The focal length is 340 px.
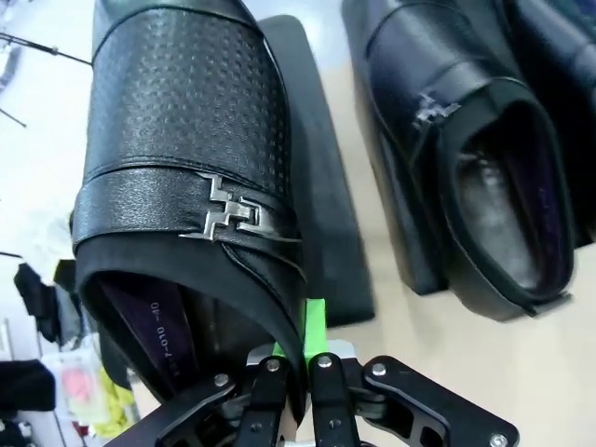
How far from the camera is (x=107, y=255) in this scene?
0.085m

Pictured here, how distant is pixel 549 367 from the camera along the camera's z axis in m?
0.258

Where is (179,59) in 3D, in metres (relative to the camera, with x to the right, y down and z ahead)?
(-0.044, -0.061, 0.106)

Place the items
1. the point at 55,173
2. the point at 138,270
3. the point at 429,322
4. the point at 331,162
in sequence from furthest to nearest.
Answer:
the point at 55,173 > the point at 429,322 > the point at 331,162 > the point at 138,270

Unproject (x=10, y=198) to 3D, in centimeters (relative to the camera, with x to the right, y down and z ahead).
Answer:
(-160.0, -16.7, 135.5)

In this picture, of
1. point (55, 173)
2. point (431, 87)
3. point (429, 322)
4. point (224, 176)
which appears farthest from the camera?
point (55, 173)

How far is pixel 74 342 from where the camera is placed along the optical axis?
1231mm

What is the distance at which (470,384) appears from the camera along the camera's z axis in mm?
275

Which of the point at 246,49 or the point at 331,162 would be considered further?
the point at 331,162

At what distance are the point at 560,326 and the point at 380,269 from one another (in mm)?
206

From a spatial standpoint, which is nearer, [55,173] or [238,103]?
[238,103]

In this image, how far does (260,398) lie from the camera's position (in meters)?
0.093

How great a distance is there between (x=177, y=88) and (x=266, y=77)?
0.038m

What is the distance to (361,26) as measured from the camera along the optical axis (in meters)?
0.228

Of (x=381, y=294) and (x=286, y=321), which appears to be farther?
(x=381, y=294)

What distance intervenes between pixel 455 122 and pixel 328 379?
0.439 ft

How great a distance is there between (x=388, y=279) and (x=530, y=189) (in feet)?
0.542

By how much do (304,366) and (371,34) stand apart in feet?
0.728

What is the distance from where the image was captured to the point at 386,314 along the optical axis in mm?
305

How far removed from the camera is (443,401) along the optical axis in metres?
0.083

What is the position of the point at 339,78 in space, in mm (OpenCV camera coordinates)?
(43, -169, 352)

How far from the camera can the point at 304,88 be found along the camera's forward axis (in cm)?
24.7

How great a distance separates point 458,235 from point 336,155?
119 millimetres
